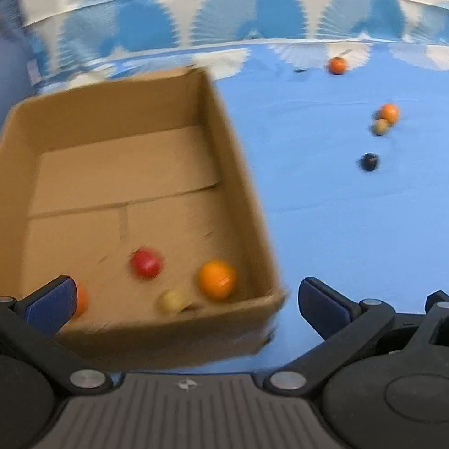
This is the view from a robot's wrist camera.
What would you say the width of the orange at pixel x=217, y=276 is? Answer: 1.5 inches
Give an estimate of the distance between the cardboard box at pixel x=98, y=173 and the orange at pixel x=217, y=276. Answer: 9.6 inches
distance camera the orange at pixel x=217, y=276 Answer: 12.7 inches
From this vantage point, how far off is the cardboard box at pixel x=98, y=173? Answer: 18.6 inches
